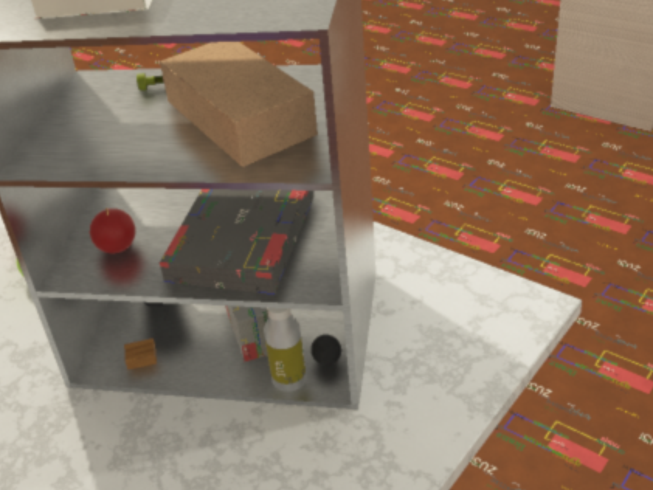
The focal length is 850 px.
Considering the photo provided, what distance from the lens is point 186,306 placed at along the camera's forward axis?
1309mm

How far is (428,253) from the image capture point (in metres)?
1.381

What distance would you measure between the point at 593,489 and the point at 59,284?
124.8 cm

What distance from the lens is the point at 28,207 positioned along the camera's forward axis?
1.058 metres

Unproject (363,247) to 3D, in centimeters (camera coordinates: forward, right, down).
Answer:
(116.0, 4.8, 0.3)

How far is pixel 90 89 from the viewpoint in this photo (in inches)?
44.61

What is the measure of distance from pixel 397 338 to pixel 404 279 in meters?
0.127

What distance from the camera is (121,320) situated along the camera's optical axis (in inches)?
50.95

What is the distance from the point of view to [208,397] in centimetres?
117.3

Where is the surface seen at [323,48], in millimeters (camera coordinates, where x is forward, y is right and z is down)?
(813, -4, -188)

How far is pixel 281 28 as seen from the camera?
0.811 meters

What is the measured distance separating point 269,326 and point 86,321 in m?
0.316

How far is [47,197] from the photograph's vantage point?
3.634 feet

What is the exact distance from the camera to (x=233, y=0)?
34.45 inches

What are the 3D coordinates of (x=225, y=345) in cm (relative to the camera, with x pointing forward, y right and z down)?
(123.9, -14.8, 14.6)

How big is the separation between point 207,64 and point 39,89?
0.234 meters
